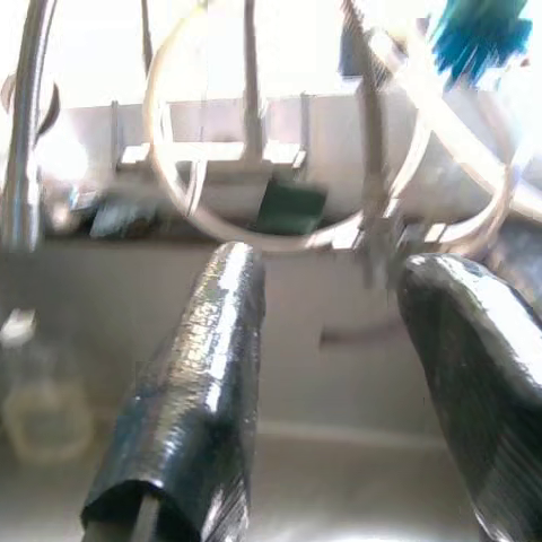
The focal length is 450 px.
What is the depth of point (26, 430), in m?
0.483
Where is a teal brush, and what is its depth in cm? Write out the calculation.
Location: (479, 34)
Edge pixels: (435, 42), (525, 42)
Apparent span = 525 − 435 = 90 px
Real span ≈ 4.8 cm
Depth = focal length × real span ÷ apparent span = 450 × 4.8 ÷ 90 = 24.0 cm
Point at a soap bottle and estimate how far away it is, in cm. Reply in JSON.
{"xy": [35, 383], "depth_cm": 46.6}
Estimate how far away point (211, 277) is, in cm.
7.7
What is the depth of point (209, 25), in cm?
40.3
